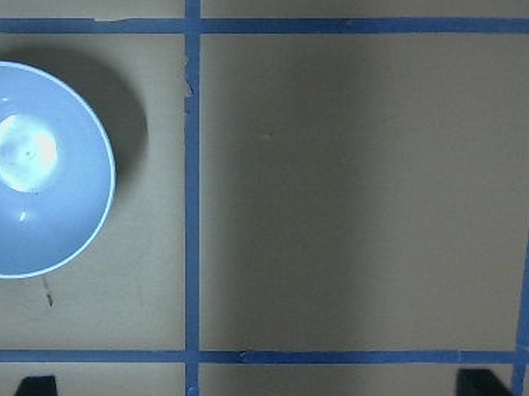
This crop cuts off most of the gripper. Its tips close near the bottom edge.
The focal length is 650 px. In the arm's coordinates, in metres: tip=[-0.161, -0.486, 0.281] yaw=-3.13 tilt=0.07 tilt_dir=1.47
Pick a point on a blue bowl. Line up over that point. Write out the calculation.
Blue bowl: pixel (6, 177)
Going straight down, the gripper lands at: (225, 160)
Error right in the image: about -0.151 m
Error up in the image: about -0.009 m
Image right, in the arm's axes = (cos(yaw), sin(yaw)) = (cos(-3.13), sin(-3.13)) = (-1.000, -0.012)
Image up, in the arm's axes = (-sin(yaw), cos(yaw)) = (0.012, -1.000)
Move = error right * image right + error up * image up = -0.151 * (-1.000, -0.012) + (-0.009) * (0.012, -1.000) = (0.151, 0.011) m
New position = tip + move = (-0.161, -0.486) + (0.151, 0.011) = (-0.010, -0.475) m
Distance to move = sqrt(0.151^2 + 0.011^2) = 0.151 m
Already lined up (within 0.02 m)? 0.151 >= 0.02, so no
